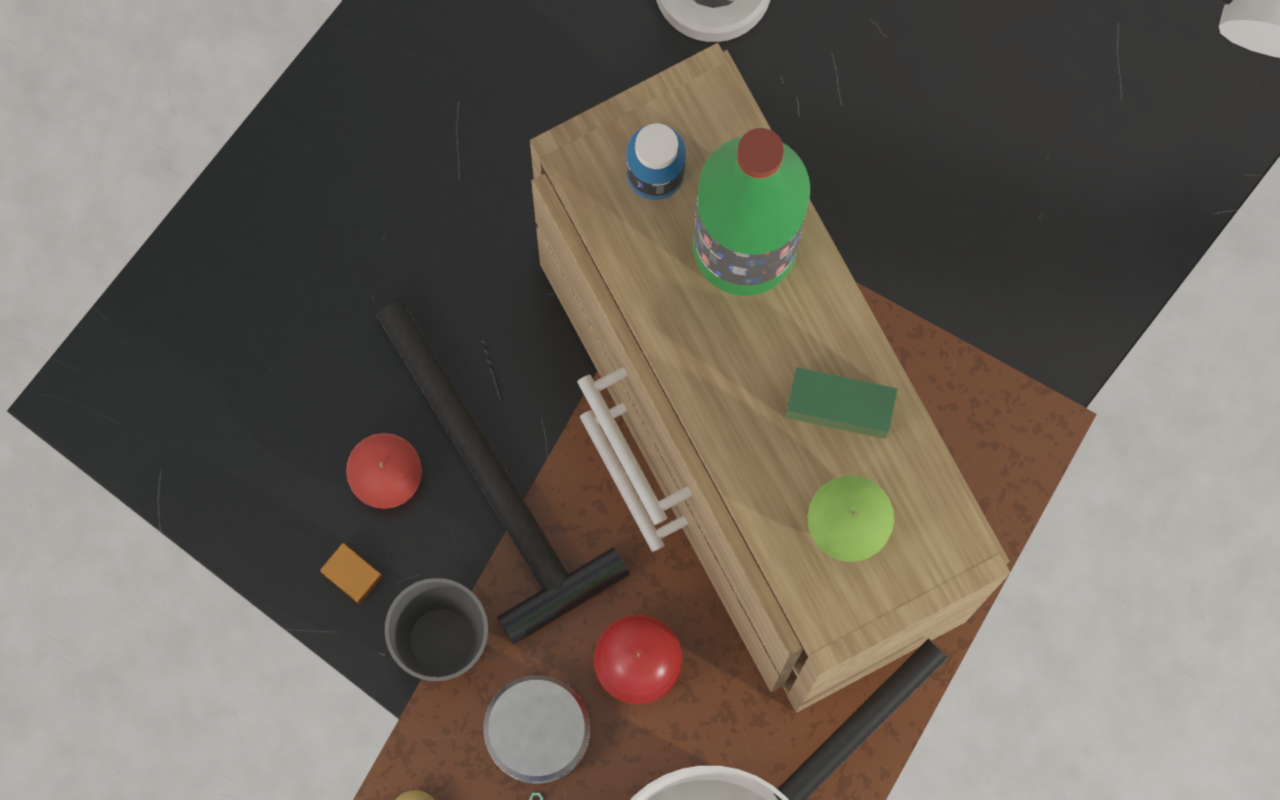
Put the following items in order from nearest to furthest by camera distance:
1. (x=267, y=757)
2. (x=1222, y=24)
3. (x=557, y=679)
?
(x=1222, y=24), (x=557, y=679), (x=267, y=757)

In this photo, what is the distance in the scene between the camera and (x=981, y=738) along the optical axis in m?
3.884

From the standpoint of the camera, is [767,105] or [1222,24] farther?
[767,105]

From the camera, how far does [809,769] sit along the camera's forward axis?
9.394 feet

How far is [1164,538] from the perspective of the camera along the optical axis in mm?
3920

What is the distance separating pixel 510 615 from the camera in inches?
116.41

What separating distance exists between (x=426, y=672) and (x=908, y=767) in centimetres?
106.9

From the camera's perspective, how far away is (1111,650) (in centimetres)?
390.0

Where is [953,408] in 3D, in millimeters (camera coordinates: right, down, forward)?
(257, 7, 3011)

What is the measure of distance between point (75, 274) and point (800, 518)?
1.518m

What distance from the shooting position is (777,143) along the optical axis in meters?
2.381

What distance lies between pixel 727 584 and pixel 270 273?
19.14 inches

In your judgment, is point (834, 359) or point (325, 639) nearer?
point (834, 359)

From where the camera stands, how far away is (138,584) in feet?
12.813

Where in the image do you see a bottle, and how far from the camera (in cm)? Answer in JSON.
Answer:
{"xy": [655, 161], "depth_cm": 259.7}

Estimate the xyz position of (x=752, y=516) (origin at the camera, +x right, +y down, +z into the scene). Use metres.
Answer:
(0.081, 0.084, 2.645)

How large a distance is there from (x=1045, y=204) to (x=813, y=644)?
0.572 m

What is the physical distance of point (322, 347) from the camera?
3.018 meters
